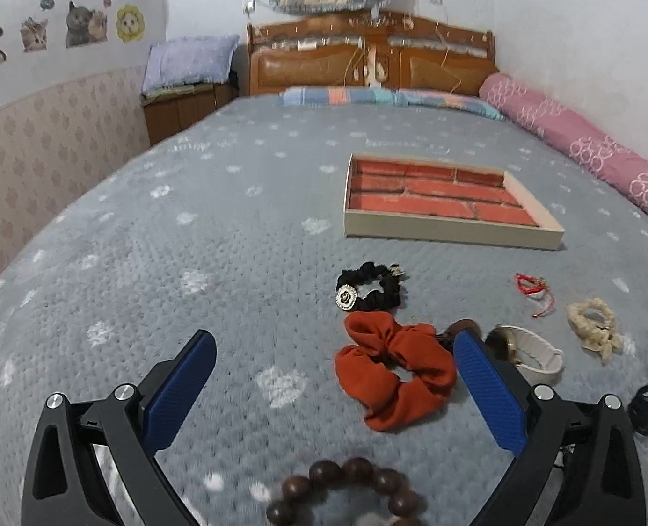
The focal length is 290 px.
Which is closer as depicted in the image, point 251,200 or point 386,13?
point 251,200

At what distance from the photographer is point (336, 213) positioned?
1.359ft

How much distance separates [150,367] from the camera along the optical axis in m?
0.207

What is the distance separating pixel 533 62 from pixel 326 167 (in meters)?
1.678

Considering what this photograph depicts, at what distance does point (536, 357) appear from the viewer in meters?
0.205

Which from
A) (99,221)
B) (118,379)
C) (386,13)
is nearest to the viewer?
(118,379)

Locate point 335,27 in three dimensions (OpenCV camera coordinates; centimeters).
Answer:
(6.2, -160.2, 149.0)

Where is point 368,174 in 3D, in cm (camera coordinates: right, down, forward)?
(8.5, -16.8, 52.7)

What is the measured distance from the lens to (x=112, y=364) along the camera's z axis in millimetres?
200

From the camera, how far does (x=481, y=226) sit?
0.327 m

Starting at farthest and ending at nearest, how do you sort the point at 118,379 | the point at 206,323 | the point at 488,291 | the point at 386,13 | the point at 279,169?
the point at 386,13
the point at 279,169
the point at 488,291
the point at 206,323
the point at 118,379

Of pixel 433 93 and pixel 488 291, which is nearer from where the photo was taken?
pixel 488 291

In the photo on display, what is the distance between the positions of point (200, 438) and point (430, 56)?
7.114 feet

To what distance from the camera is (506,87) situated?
125.5cm

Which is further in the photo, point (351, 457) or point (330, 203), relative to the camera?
point (330, 203)

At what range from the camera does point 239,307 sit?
0.273 m

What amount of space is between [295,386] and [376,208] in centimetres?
28.9

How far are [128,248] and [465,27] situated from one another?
2.377m

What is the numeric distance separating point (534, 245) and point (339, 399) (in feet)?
1.116

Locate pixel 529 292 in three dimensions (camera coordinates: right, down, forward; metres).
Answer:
(0.227, 0.035, 0.262)

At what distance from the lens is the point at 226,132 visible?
0.873m

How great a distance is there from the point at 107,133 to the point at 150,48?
80.6 centimetres

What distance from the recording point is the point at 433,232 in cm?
34.5
